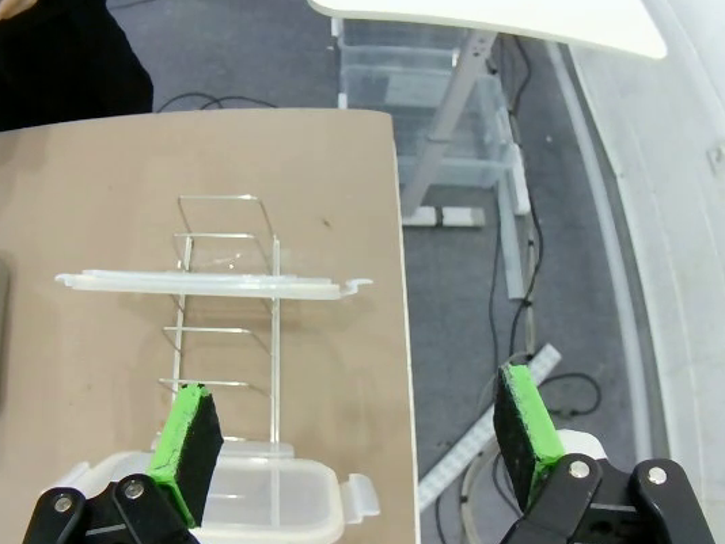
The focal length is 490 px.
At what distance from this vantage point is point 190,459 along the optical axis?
106 millimetres

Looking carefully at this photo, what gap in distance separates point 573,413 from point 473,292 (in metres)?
0.487

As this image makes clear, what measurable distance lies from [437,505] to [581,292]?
80.3 centimetres

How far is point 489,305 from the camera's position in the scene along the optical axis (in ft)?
4.739

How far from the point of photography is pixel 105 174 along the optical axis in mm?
482

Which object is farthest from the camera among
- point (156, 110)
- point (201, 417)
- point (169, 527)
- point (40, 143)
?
point (156, 110)

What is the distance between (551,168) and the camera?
163.4 cm

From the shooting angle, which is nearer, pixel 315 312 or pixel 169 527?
pixel 169 527

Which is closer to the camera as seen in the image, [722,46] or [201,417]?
[201,417]

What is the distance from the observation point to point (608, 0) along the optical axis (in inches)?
26.88

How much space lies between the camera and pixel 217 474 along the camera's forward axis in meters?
0.394

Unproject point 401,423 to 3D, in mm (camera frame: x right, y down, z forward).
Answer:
(34, 135, 425)

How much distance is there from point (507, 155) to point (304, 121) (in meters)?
1.175

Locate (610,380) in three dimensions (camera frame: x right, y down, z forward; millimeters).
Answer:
(782, 341, 1404)

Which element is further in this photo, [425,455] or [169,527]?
[425,455]

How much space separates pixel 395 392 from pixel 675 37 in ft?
4.574

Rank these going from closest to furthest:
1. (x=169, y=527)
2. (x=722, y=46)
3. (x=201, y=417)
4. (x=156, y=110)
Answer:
(x=169, y=527) → (x=201, y=417) → (x=722, y=46) → (x=156, y=110)

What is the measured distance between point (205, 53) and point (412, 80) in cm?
76.2

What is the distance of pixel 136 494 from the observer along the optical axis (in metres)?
0.085

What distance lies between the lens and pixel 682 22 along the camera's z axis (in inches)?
42.94

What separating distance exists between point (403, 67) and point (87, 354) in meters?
1.383

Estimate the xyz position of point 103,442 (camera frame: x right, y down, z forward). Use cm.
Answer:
(-23.7, 15.6, 39.2)

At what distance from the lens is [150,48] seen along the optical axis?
1631 mm
